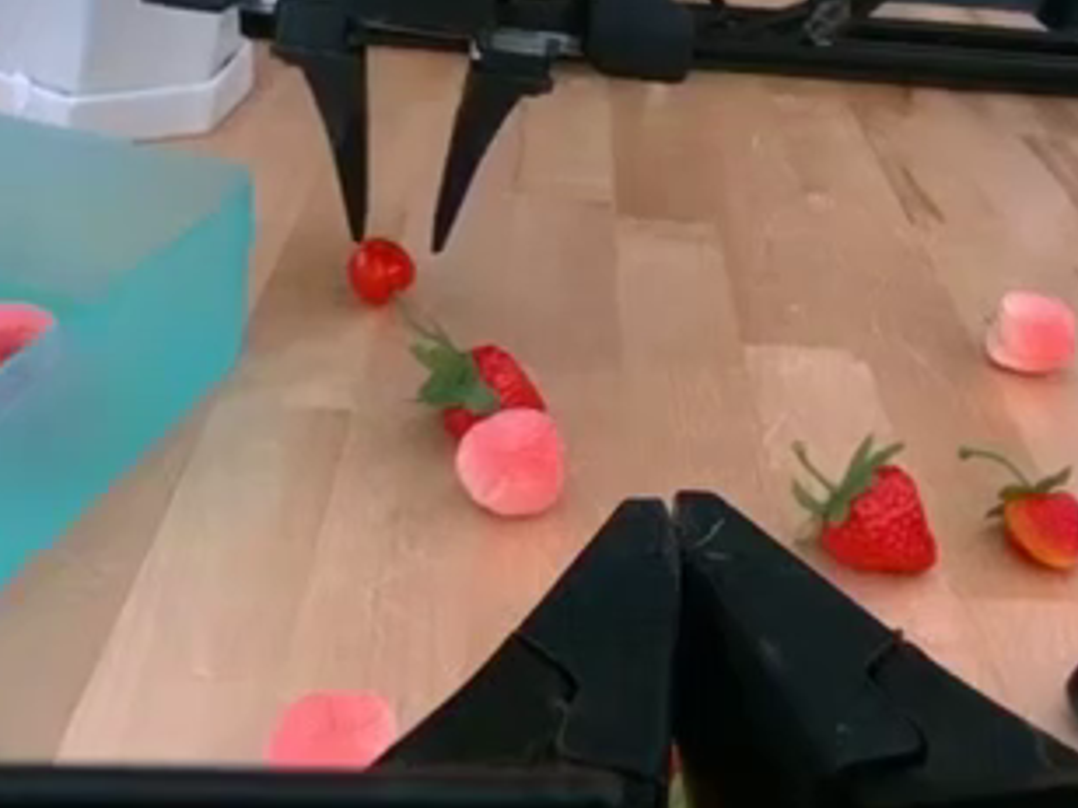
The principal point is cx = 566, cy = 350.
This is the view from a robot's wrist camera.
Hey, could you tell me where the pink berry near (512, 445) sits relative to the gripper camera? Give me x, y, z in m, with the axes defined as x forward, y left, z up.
(0.343, 0.016, -0.028)
